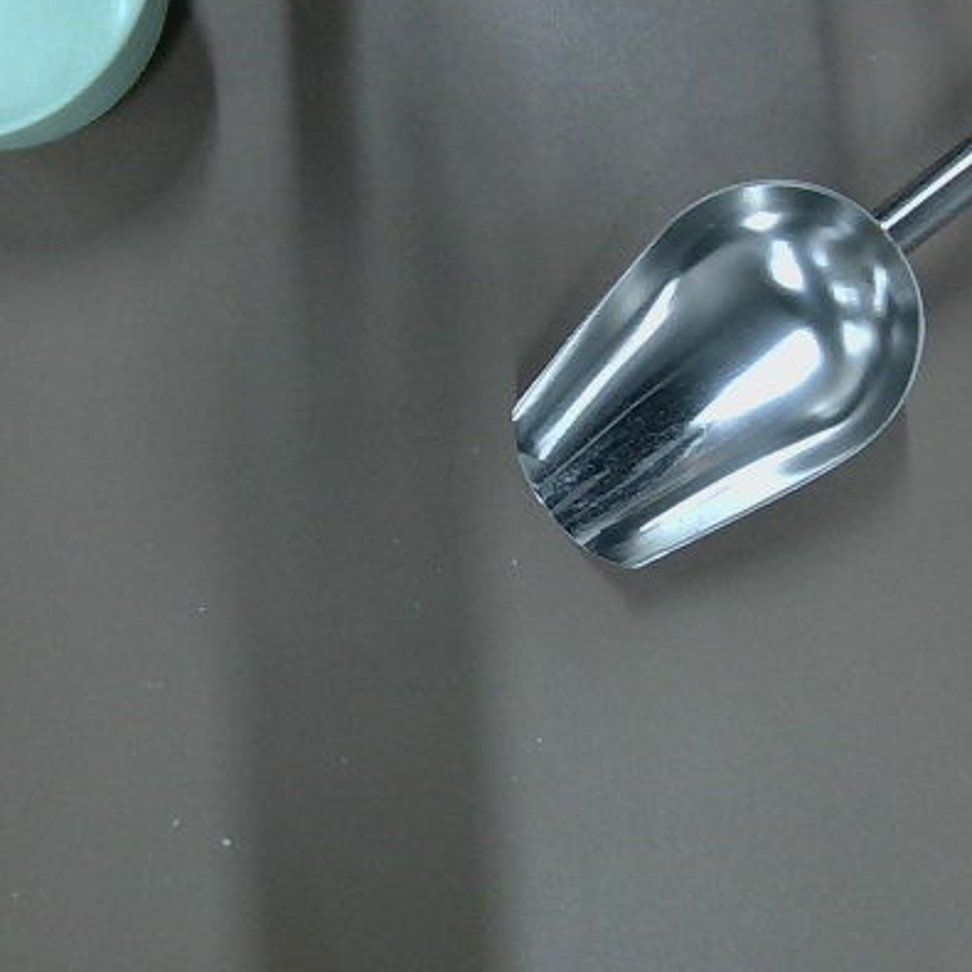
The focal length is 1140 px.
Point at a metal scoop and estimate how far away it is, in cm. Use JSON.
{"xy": [724, 372], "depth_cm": 38.9}
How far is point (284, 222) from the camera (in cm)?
42.3
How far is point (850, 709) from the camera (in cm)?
40.0
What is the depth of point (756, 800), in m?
0.40
